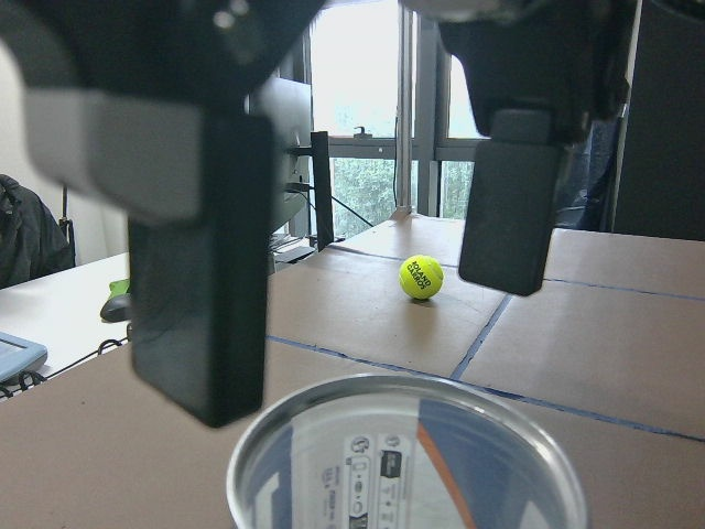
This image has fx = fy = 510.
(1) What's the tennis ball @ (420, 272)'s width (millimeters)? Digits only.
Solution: 66
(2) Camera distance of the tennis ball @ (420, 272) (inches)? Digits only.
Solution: 30.1
